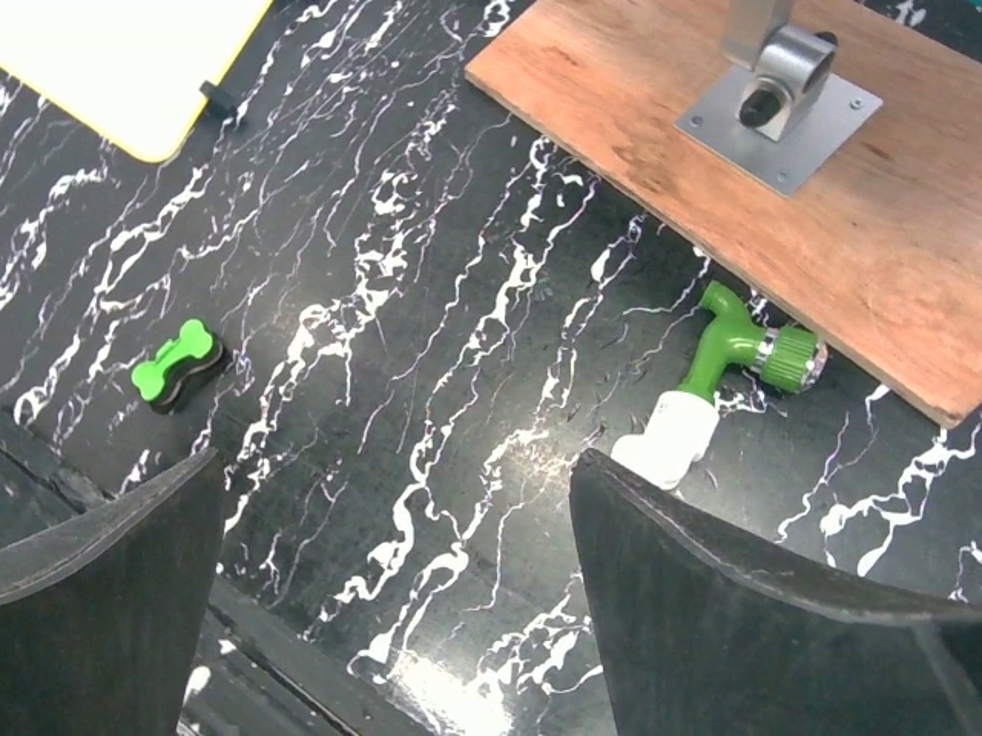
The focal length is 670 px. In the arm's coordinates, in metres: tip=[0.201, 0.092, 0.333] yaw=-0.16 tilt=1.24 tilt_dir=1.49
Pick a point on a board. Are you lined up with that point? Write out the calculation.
Board: pixel (904, 252)
Where the gripper would land if it went straight down: (507, 561)
Gap right in the picture ≈ 0.273 m
Gap up in the picture ≈ 0.184 m
Picture right, in the arm's axes = (cos(yaw), sin(yaw)) = (cos(-0.16), sin(-0.16)) = (0.987, -0.159)
Picture up, in the arm's axes = (-sin(yaw), cos(yaw)) = (0.159, 0.987)
Move = gap right × picture right + gap up × picture up = 0.273 × (0.987, -0.159) + 0.184 × (0.159, 0.987) = (0.299, 0.138) m
New position = tip + move = (0.201, 0.092) + (0.299, 0.138) = (0.500, 0.230) m
Distance to move = √(0.299² + 0.138²) = 0.329 m
Lined up (within 0.02 m)? 0.329 ≥ 0.02, so no
